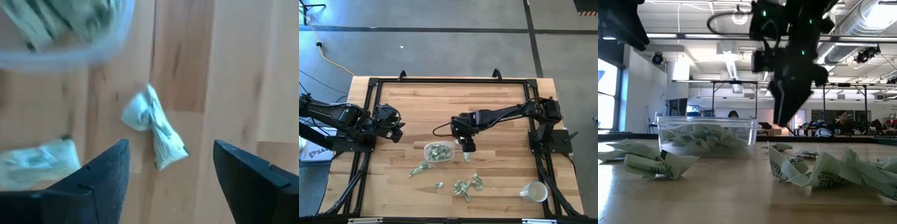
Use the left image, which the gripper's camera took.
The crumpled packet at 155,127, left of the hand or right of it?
left
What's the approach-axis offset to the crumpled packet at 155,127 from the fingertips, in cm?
3.5
